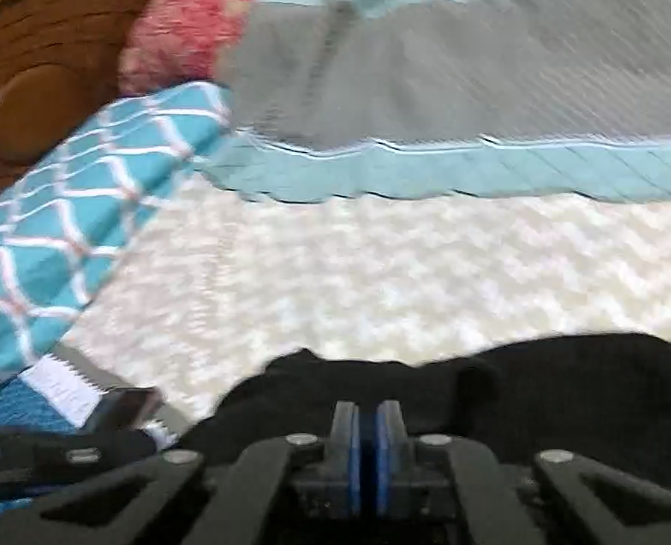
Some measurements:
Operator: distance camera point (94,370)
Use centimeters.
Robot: 49.1 cm
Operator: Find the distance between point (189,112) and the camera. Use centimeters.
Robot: 74.6 cm
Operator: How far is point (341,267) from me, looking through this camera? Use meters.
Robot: 0.444 m
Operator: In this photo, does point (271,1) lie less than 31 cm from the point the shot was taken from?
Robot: Nope
